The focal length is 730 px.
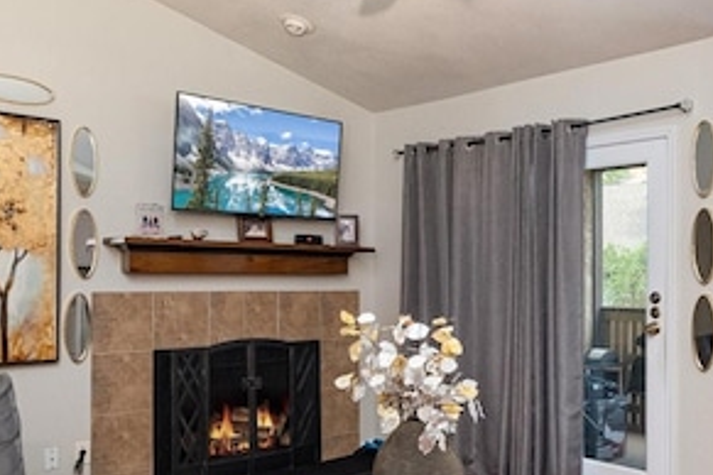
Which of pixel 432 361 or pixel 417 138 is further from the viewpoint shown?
pixel 417 138

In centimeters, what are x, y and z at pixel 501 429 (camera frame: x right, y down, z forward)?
(83, 110, 400)

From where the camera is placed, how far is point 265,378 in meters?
4.52

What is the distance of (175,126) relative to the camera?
4214 mm

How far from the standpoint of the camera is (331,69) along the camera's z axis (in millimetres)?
4610

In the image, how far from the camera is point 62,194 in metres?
3.96

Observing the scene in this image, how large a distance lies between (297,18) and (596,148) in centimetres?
173

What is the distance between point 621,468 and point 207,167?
2.78 m

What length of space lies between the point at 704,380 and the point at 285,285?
256cm

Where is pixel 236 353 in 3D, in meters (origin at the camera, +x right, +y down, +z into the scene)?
(-0.69, 0.70, 4.43)

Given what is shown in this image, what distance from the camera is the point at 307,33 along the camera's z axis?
4183 mm

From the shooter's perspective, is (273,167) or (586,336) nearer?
(586,336)

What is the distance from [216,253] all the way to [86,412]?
108 centimetres

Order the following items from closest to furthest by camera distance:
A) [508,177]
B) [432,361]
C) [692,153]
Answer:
[432,361] < [692,153] < [508,177]

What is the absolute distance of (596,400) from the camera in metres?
3.76

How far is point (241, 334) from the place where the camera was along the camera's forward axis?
4455 millimetres

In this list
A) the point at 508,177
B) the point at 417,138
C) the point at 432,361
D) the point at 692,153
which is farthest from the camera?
the point at 417,138

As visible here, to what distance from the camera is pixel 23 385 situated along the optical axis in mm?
3799

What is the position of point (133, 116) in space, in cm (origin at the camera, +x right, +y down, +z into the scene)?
(-116, -63, 419)

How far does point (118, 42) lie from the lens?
4167mm

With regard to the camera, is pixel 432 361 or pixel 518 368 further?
pixel 518 368

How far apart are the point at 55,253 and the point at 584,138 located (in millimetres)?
2749

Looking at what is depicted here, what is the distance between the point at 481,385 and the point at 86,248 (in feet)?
7.37
